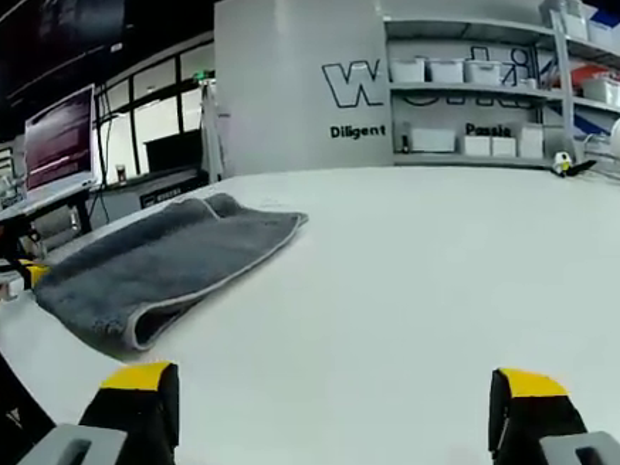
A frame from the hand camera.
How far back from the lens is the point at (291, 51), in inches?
102.5 in.
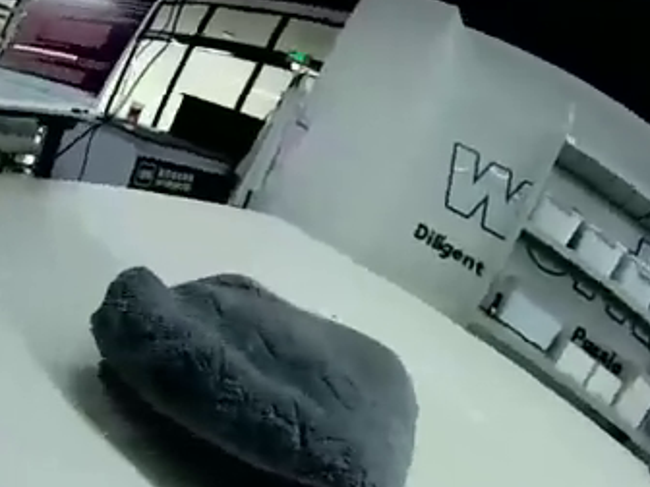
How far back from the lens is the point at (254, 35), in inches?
155.2 in.
